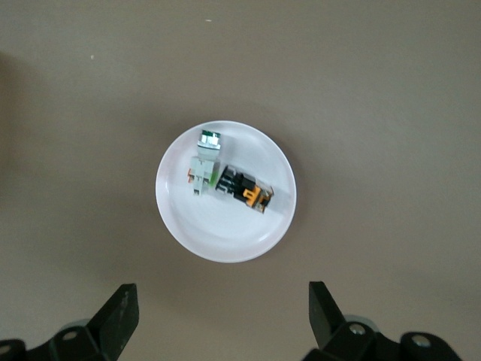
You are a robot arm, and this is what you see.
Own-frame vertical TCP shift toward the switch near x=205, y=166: Up.
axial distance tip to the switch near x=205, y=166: 195 mm.
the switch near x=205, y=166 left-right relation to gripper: Left.
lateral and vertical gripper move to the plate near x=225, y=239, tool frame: 9 mm left / 47 mm down.
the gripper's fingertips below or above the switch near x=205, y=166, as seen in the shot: Below.
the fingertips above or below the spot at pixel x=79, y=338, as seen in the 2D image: Above.
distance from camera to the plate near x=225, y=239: 399 mm.
